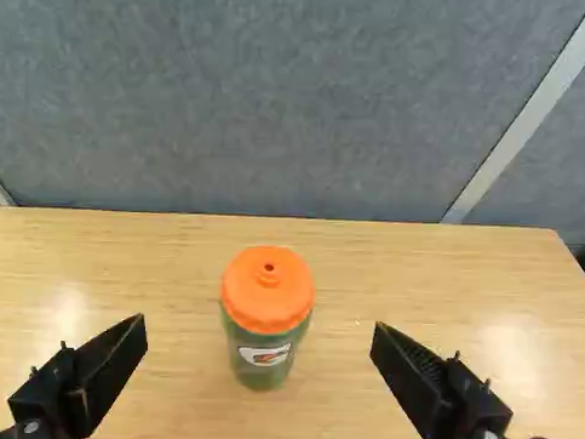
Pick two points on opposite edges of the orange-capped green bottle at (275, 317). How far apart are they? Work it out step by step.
Actual span ≈ 6.5 cm
Edge pixels: (223, 317), (309, 317)
Apparent span = 309 − 223 = 86 px
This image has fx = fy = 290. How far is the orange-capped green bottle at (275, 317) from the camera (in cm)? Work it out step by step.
Depth = focal length × actual span ÷ apparent span = 290 × 6.5 ÷ 86 = 21.9 cm
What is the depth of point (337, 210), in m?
0.553
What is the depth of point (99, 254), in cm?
48.1
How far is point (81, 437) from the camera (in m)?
0.118
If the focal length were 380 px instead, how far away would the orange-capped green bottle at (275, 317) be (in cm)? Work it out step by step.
Depth = focal length × actual span ÷ apparent span = 380 × 6.5 ÷ 86 = 28.7 cm
